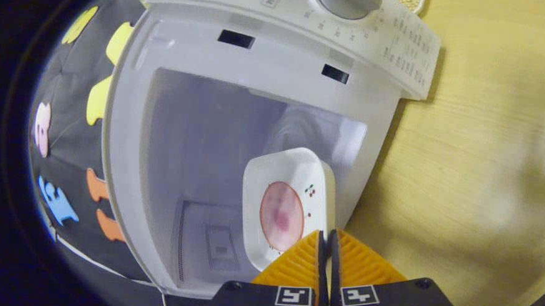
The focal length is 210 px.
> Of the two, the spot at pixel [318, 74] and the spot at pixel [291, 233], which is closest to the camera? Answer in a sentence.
Out of the spot at pixel [318, 74] and the spot at pixel [291, 233], closest to the camera is the spot at pixel [318, 74].
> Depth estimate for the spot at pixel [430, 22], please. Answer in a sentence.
In camera coordinates, the spot at pixel [430, 22] has a depth of 129mm.
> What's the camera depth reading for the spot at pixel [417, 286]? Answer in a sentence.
Relative to the camera, the spot at pixel [417, 286] sits at a depth of 47mm.
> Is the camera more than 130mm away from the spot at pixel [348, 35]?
no
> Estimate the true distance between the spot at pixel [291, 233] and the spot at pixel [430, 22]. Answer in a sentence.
distance from the spot at pixel [291, 233] to the spot at pixel [430, 22] is roughly 315mm
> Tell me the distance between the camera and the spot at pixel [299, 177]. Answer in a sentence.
The distance from the camera to the spot at pixel [299, 177] is 173mm.
